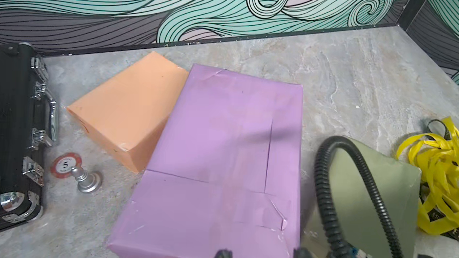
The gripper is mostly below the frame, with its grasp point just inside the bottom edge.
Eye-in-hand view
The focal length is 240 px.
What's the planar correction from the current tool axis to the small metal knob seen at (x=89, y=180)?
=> 0.244 m left and 0.141 m down.
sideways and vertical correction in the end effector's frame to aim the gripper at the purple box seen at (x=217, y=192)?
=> 0.045 m left and 0.086 m down.
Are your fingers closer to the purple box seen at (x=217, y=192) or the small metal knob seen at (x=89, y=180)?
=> The purple box.
